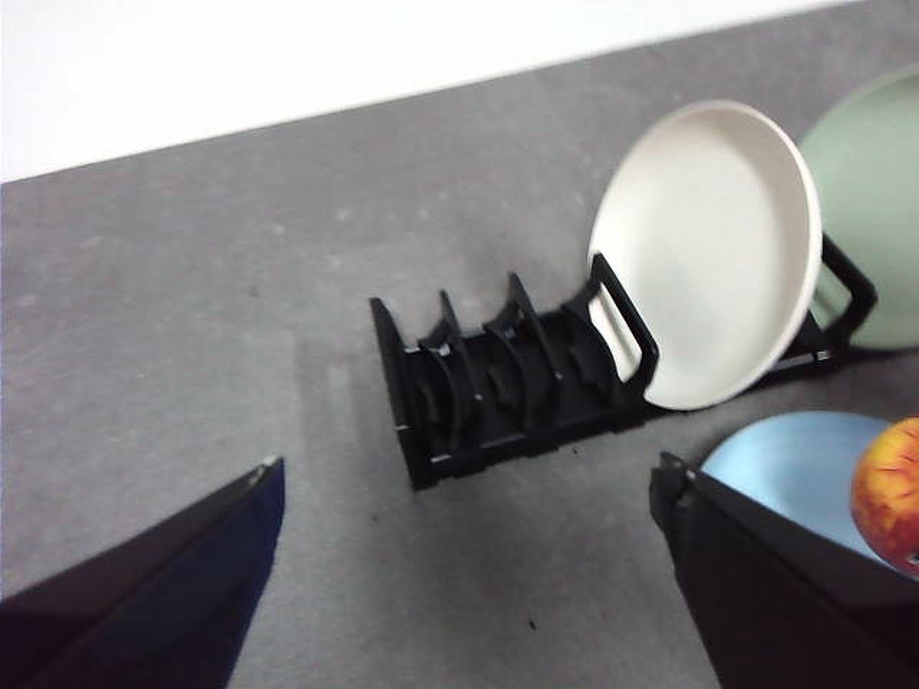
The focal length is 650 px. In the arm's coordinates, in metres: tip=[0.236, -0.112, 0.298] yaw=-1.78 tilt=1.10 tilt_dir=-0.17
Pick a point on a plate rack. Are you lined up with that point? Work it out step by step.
Plate rack: at (503, 379)
Where the gripper would land if lowered straight down: below the image
Offset right in the image ≈ 0.004 m
Offset up in the image ≈ 0.245 m
Image right, in the arm's axes = (cos(yaw), sin(yaw)) = (cos(-1.78), sin(-1.78)) = (-0.208, -0.978)
Image up, in the arm's axes = (-sin(yaw), cos(yaw)) = (0.978, -0.208)
Move = offset right × image right + offset up × image up = 0.004 × (-0.208, -0.978) + 0.245 × (0.978, -0.208) = (0.239, -0.055) m
New position = tip + move = (0.236, -0.112) + (0.239, -0.055) = (0.475, -0.167) m
Distance to move = √(0.239² + (-0.055)²) = 0.245 m
Lined up (within 0.02 m)? 0.245 ≥ 0.02, so no
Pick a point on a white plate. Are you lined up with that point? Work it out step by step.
White plate: at (704, 274)
Where the gripper would land if lowered straight down: below the image
Offset right in the image ≈ 0.145 m
Offset up in the image ≈ 0.266 m
Image right, in the arm's axes = (cos(yaw), sin(yaw)) = (cos(-1.78), sin(-1.78)) = (-0.208, -0.978)
Image up, in the arm's axes = (-sin(yaw), cos(yaw)) = (0.978, -0.208)
Move = offset right × image right + offset up × image up = 0.145 × (-0.208, -0.978) + 0.266 × (0.978, -0.208) = (0.230, -0.197) m
New position = tip + move = (0.236, -0.112) + (0.230, -0.197) = (0.466, -0.309) m
Distance to move = √(0.230² + (-0.197)²) = 0.303 m
Lined up (within 0.02 m)? 0.303 ≥ 0.02, so no
